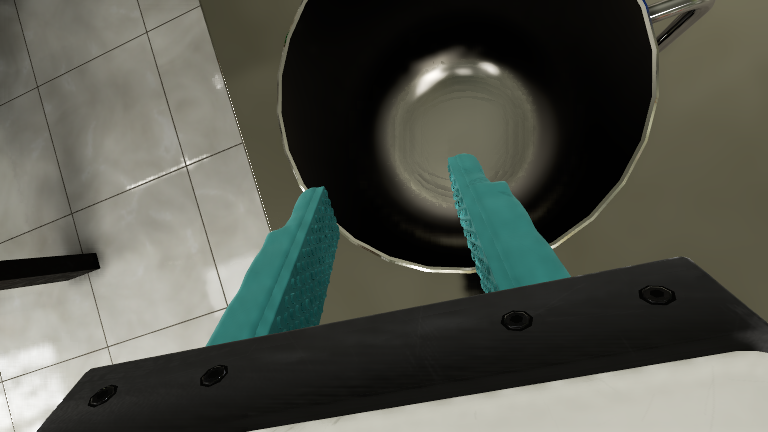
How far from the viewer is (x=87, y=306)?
1563 millimetres

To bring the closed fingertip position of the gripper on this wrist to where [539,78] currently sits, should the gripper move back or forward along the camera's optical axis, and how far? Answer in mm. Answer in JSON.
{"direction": "forward", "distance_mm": 177}

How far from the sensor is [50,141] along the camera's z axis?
1.607 meters

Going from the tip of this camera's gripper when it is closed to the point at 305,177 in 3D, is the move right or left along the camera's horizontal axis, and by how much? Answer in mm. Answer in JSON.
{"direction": "left", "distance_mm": 50}

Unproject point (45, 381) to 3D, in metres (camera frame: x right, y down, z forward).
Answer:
(-1.250, 0.611, 1.599)

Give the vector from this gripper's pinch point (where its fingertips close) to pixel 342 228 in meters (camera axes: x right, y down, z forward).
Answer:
(-0.027, 0.015, 0.060)

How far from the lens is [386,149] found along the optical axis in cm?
39.8

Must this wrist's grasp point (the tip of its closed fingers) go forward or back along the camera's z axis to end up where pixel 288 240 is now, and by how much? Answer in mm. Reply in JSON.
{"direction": "back", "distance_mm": 46}

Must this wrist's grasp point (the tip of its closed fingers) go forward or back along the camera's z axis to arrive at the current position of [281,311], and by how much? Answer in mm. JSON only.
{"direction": "back", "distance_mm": 76}

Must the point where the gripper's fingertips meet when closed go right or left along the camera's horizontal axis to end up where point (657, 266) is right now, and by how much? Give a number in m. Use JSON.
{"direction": "right", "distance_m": 0.041}

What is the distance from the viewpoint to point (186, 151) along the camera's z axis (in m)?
1.482

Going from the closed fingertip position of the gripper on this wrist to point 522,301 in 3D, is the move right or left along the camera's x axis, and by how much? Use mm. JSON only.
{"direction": "right", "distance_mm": 19}

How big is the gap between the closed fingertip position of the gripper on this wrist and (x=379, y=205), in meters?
0.181

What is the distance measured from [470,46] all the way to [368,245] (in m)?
0.227

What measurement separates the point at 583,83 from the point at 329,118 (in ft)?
0.628

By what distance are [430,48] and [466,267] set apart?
0.753 feet

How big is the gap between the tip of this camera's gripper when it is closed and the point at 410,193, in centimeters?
21.0

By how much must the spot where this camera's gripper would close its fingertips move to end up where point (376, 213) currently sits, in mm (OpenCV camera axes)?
(-9, 6, 169)

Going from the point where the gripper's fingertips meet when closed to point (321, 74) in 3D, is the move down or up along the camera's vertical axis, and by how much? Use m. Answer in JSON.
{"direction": "up", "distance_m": 0.092}

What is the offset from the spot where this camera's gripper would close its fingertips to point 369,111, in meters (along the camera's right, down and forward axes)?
(-0.016, -0.085, 0.201)
